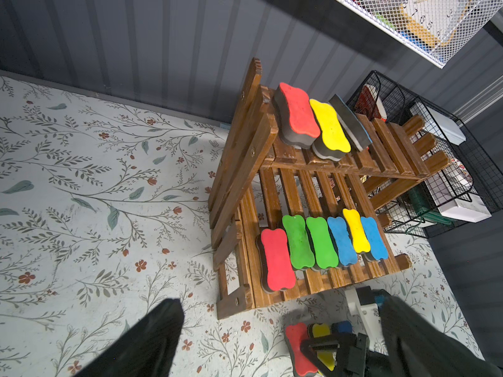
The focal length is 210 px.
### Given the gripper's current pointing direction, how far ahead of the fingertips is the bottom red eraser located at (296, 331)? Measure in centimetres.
15.8 cm

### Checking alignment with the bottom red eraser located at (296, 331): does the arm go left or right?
right

